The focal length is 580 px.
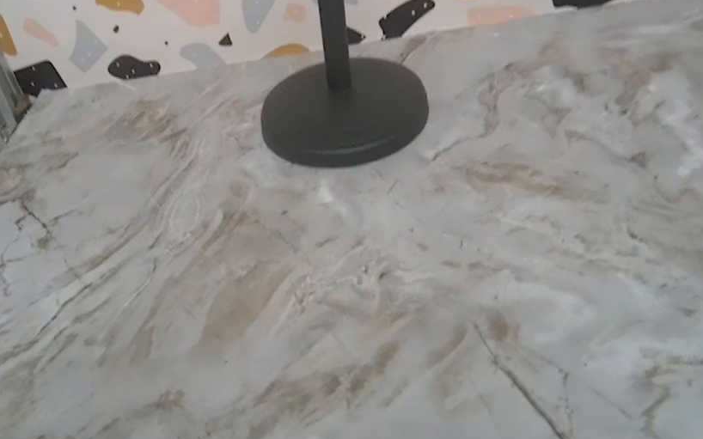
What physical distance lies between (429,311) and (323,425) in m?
0.072

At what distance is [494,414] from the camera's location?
9.36 inches

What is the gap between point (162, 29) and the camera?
0.495 meters

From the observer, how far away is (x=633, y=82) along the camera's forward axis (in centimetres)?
40.0

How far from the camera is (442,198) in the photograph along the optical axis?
0.333 metres

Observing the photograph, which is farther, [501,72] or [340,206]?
[501,72]

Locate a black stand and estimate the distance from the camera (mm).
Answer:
(341, 114), 379 mm

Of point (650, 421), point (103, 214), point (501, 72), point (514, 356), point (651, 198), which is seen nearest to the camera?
point (650, 421)

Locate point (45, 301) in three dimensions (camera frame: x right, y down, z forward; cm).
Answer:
(-17.2, 4.3, 30.1)

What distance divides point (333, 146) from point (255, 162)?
2.16 inches

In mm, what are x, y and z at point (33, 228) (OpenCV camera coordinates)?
(-208, 6, 349)

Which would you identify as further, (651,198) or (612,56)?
(612,56)

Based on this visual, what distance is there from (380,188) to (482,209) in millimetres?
58

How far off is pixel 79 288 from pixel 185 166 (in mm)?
111

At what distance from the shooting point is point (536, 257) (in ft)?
0.972

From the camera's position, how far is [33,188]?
38.2cm

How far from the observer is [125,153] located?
15.78 inches

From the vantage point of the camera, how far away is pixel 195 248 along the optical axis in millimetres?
321
